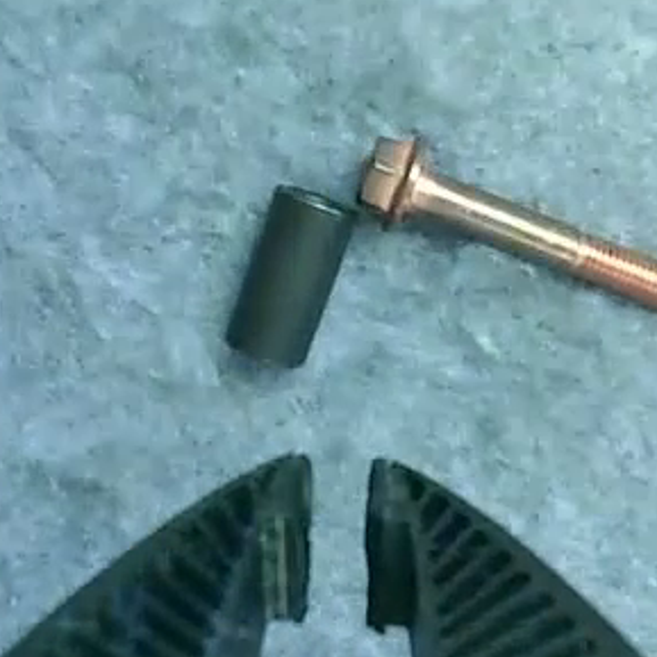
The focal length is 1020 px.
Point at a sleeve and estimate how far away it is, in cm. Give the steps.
Position in the image: (289, 273)
Edges: (256, 363), (319, 195)
Size in pixels = sqrt((319 - 256)^2 + (363 - 195)^2) = 179 px
True size ≈ 3.7 cm
Depth = focal length * true size / size in pixels = 1020 * 3.7 / 179 = 21.1 cm
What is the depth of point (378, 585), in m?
0.119
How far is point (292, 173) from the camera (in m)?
0.218
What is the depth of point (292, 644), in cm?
23.0
